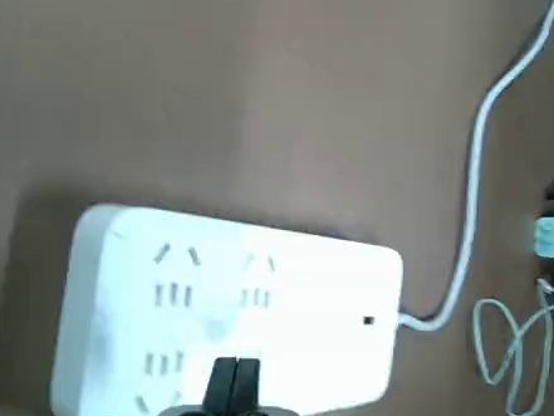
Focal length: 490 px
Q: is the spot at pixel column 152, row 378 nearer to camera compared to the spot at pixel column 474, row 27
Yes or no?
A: Yes
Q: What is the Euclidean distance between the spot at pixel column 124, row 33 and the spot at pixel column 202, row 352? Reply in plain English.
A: Measured in 3D, the distance from the spot at pixel column 124, row 33 to the spot at pixel column 202, row 352 is 12.8cm.
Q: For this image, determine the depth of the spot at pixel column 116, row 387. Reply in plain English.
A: The spot at pixel column 116, row 387 sits 16.3cm from the camera.
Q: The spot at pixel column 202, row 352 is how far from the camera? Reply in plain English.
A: The camera sees the spot at pixel column 202, row 352 at a depth of 18.6cm.
